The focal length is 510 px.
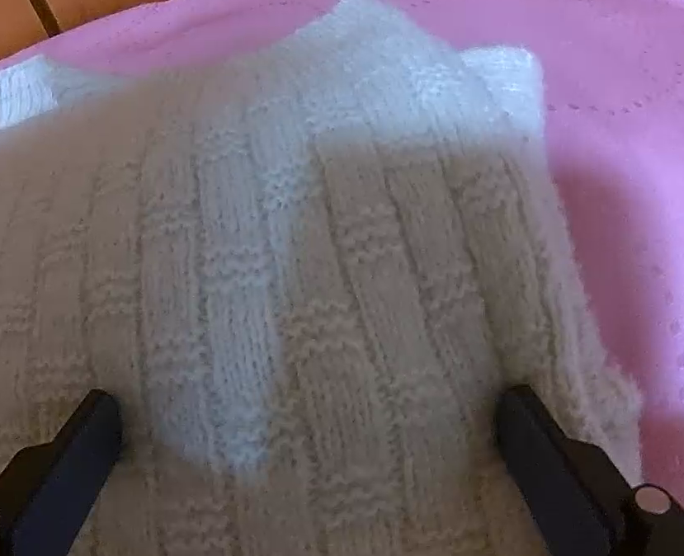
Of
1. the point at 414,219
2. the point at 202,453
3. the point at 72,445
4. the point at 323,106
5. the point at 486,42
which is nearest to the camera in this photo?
the point at 72,445

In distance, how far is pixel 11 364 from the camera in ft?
0.39

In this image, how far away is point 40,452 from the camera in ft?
0.26

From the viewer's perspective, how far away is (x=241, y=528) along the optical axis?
0.10m

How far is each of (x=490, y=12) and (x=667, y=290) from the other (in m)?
0.21

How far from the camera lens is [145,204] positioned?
0.459 ft

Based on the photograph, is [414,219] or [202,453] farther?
[414,219]

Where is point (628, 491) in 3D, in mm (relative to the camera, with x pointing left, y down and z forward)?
(-49, 36, 73)

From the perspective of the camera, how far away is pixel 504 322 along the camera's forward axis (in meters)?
0.11

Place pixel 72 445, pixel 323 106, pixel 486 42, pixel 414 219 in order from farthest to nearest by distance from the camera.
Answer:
pixel 486 42
pixel 323 106
pixel 414 219
pixel 72 445

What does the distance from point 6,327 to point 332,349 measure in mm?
94

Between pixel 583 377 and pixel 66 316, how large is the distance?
12.9 centimetres

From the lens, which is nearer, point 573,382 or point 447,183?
point 573,382

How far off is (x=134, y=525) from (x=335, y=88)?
137mm

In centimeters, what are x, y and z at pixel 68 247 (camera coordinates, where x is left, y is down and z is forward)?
(8.0, -0.9, 13.6)

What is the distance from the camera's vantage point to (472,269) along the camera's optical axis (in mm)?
118

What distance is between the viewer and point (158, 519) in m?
0.10

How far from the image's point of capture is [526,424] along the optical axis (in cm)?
9.3

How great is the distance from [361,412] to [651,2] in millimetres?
346

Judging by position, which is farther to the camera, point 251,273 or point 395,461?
point 251,273

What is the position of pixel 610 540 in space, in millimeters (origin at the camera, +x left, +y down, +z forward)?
(-42, 41, 64)

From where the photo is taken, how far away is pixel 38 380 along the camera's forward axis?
0.12 meters

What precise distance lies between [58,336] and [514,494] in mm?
117
